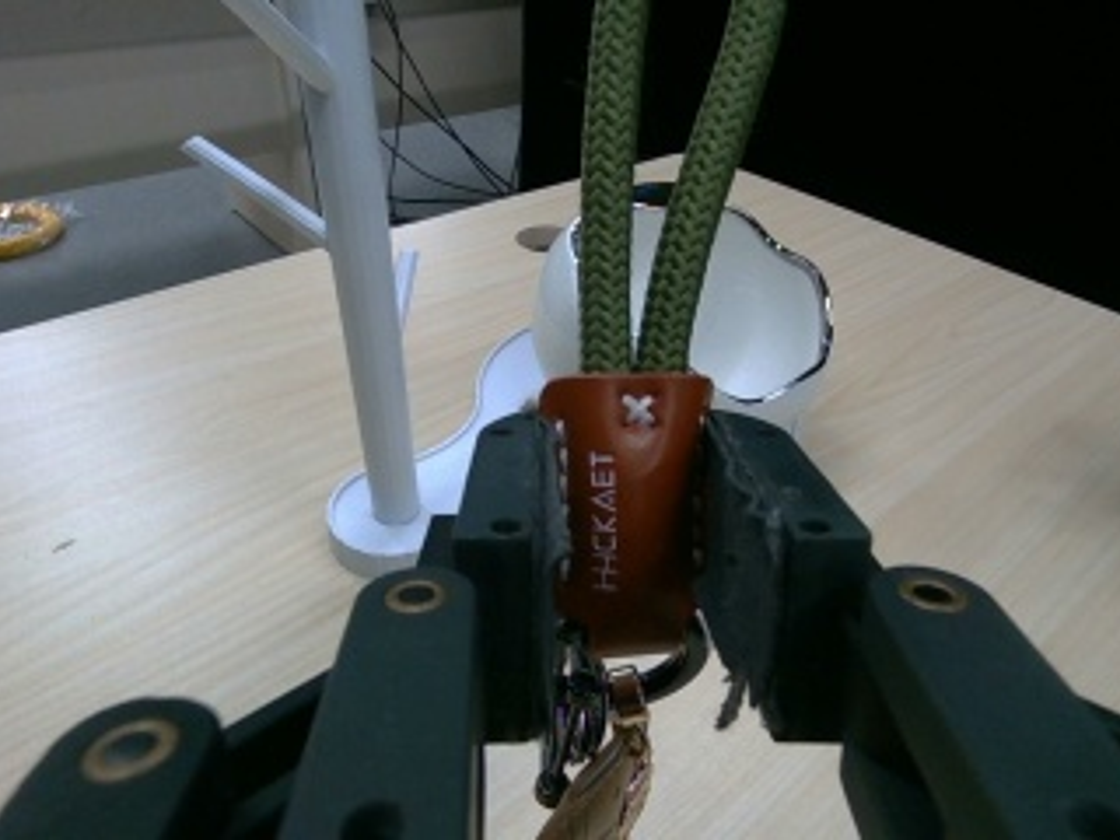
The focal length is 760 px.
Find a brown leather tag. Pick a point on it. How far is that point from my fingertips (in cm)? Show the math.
Where the fingertips would meet: pixel (631, 470), depth ≈ 11.4 cm
Brown leather tag: pixel (624, 414), depth ≈ 9.4 cm
Ahead = object depth - fingertip depth = 9.4 - 11.4 = -2.0 cm
Right of the fingertips ≈ -0.3 cm
Down from the fingertips ≈ -0.8 cm
Distance = √(ahead² + right² + down²) = √((-2.0)² + (-0.3)² + (-0.8)²) = 2.2 cm
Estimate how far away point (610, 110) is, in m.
0.097
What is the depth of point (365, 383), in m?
0.271
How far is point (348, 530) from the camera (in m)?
0.311
